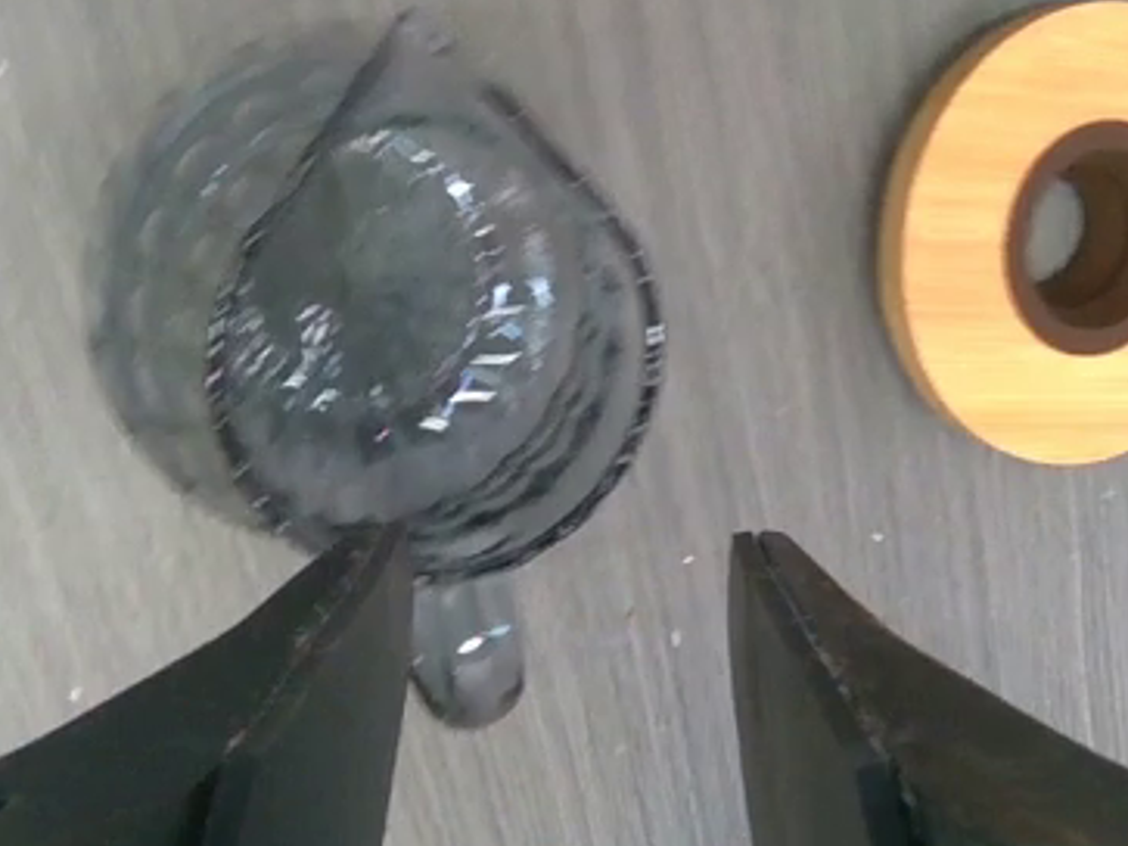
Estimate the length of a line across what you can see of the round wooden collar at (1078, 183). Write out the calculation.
Actual size ≈ 11.8 cm
Opposite edges: (1078, 4), (1078, 461)
Apparent size = 461 − 4 = 457 px
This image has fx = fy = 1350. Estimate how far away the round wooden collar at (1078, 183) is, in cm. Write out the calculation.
Distance = focal length × actual size ÷ apparent size = 1350 × 11.8 ÷ 457 = 34.9 cm
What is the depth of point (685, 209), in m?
0.33
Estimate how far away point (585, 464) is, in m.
0.23
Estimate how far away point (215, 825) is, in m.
0.07
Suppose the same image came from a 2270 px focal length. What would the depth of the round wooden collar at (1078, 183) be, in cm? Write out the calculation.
Distance = focal length × actual size ÷ apparent size = 2270 × 11.8 ÷ 457 = 58.6 cm
